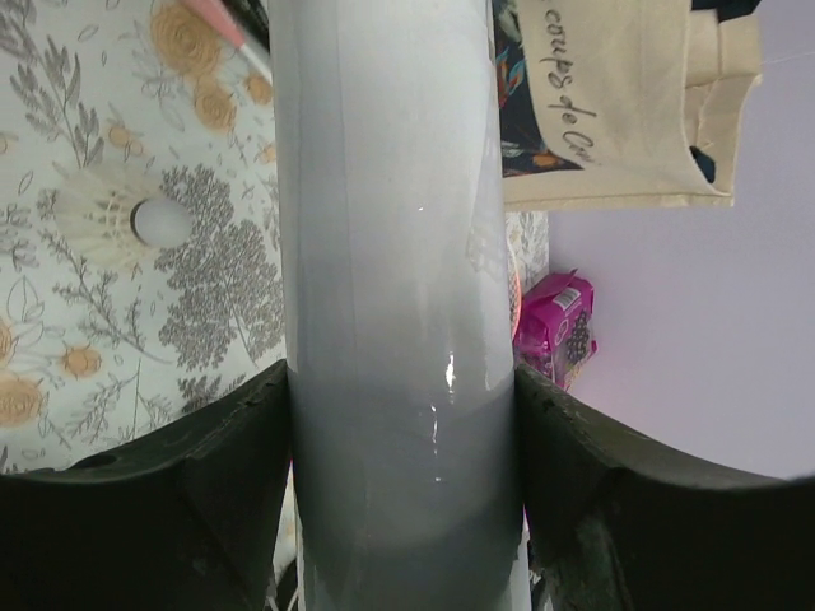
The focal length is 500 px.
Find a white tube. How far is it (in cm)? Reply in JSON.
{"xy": [389, 140], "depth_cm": 10.9}
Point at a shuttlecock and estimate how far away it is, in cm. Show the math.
Pixel: (115, 215)
Endpoints: (66, 239), (162, 192)
Size in pixels = sqrt((162 - 66)**2 + (239 - 192)**2) = 107 px
Real size ~ 6.2 cm
Depth = focal length * real size / size in pixels = 500 * 6.2 / 107 = 29.0 cm
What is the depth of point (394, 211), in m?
0.110
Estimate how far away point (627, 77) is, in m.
0.299
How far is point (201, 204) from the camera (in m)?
0.342
